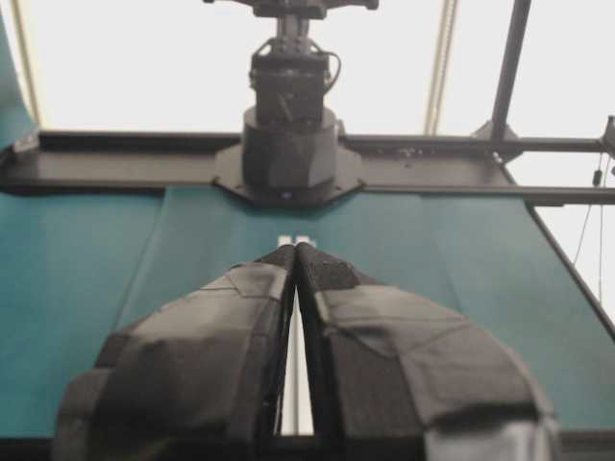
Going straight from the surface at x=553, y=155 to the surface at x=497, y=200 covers nineteen centimetres.
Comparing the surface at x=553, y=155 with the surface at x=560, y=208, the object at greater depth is the surface at x=553, y=155.
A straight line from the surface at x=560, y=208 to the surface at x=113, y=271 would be fifty-four centimetres long.
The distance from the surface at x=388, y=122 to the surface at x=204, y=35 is forty-two centimetres.
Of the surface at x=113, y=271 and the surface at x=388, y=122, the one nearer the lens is the surface at x=113, y=271.
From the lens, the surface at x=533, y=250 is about sixty-eight centimetres away.
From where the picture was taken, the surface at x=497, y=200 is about seventy-seven centimetres away.
